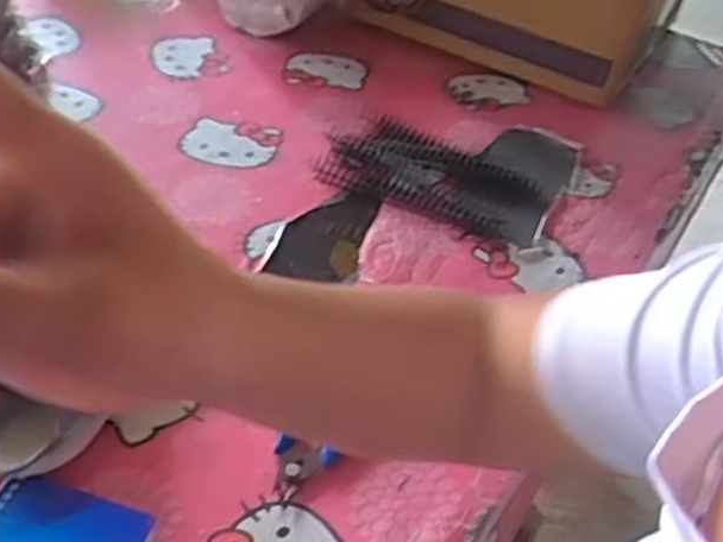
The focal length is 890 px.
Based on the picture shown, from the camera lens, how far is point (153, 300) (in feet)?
0.759

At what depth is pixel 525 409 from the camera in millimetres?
381

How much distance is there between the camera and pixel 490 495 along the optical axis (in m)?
0.499

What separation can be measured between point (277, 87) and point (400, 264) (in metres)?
0.264

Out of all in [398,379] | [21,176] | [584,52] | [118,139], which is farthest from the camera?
[584,52]

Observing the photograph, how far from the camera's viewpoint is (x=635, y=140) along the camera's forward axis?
82.1 centimetres

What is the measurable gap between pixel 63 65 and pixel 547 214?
45.4 cm

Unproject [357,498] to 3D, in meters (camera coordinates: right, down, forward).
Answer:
(-0.002, 0.126, 0.492)

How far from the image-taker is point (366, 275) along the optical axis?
0.639 m

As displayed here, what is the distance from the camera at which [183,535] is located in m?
0.466

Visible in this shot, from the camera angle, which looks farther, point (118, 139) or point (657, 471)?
point (118, 139)

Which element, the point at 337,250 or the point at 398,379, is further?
the point at 337,250

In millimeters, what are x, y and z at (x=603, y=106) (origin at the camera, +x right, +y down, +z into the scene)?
(240, -163, 885)

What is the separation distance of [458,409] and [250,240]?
328 millimetres

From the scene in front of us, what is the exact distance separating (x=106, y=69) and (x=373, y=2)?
282 millimetres

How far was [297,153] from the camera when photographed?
751 millimetres

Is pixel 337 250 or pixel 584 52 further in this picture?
pixel 584 52

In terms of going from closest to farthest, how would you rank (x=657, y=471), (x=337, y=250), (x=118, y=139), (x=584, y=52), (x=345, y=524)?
(x=657, y=471) < (x=345, y=524) < (x=337, y=250) < (x=118, y=139) < (x=584, y=52)

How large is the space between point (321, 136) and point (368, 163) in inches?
2.10

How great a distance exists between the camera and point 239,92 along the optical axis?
0.807 meters

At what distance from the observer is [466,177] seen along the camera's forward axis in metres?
0.735

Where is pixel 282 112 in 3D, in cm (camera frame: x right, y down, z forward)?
(-7.0, -14.1, 78.9)

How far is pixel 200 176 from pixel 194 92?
11.2 cm
